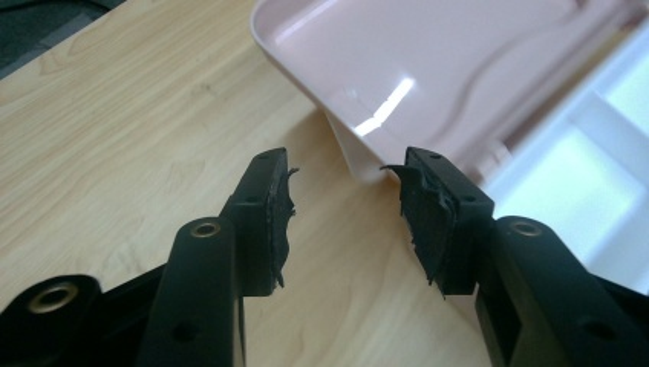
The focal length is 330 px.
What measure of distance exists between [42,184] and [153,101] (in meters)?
0.11

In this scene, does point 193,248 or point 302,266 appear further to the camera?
point 302,266

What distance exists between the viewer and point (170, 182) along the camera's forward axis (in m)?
0.28

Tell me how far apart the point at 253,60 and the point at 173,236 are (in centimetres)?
17.3

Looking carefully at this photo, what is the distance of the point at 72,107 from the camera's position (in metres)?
0.29

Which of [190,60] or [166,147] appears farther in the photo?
[190,60]

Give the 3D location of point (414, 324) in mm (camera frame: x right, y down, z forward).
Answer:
(71, 111, 258)

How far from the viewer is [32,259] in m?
0.26

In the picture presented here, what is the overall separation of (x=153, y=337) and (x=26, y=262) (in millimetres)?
290

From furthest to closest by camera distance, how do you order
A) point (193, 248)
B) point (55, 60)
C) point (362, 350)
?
point (55, 60), point (362, 350), point (193, 248)

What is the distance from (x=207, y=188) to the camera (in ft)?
0.91

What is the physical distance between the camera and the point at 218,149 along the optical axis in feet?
0.94

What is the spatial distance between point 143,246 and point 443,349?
24.8 centimetres

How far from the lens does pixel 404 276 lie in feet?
0.88

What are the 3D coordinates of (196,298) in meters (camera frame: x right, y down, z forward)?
(-0.022, 0.020, 0.057)

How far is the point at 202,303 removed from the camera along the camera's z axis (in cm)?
5.6

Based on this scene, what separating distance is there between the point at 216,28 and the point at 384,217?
239 millimetres

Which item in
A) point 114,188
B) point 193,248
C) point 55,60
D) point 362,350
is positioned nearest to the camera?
point 193,248

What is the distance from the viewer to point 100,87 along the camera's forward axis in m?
0.29

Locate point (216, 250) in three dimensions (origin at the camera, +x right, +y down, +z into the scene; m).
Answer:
(-0.022, 0.014, 0.070)

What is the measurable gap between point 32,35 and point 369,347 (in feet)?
4.29

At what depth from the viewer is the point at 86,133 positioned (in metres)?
0.28

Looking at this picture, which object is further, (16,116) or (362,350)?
(16,116)
